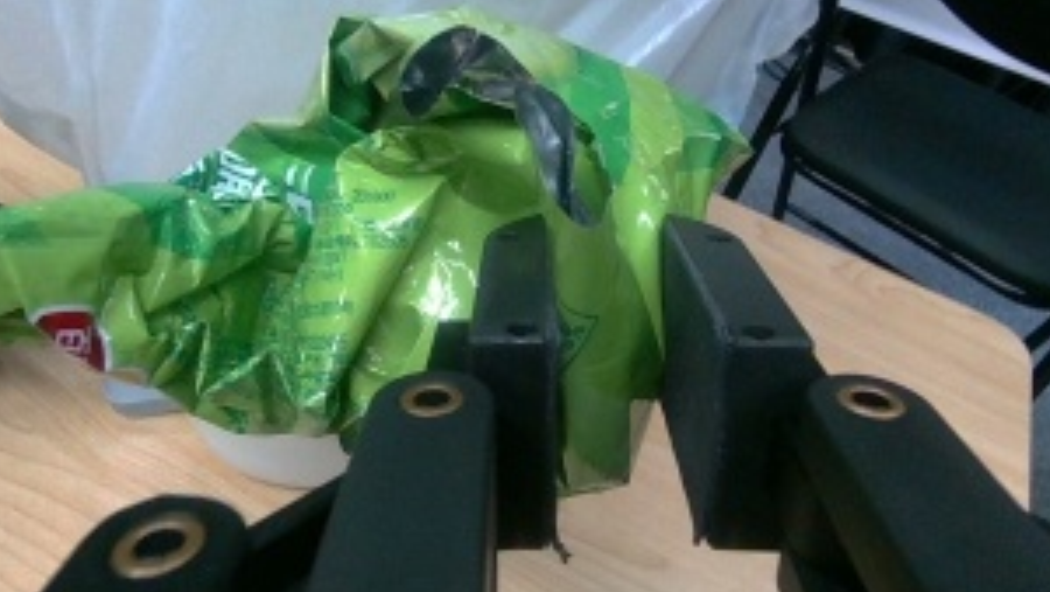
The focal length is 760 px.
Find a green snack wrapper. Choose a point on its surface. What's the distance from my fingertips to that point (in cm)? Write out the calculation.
Where the fingertips would meet: at (590, 292), depth: about 11.2 cm
Green snack wrapper: at (250, 285), depth: about 10.6 cm
Ahead = object depth - fingertip depth = 10.6 - 11.2 = -0.6 cm
Right of the fingertips: about -4.8 cm
Down from the fingertips: about -0.1 cm
Total distance = sqrt(ahead^2 + right^2 + down^2) = sqrt((-0.6)^2 + (-4.8)^2 + (-0.1)^2) = 4.8 cm
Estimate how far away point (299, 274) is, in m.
0.106
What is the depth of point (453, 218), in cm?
10.7
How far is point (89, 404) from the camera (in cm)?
31.5
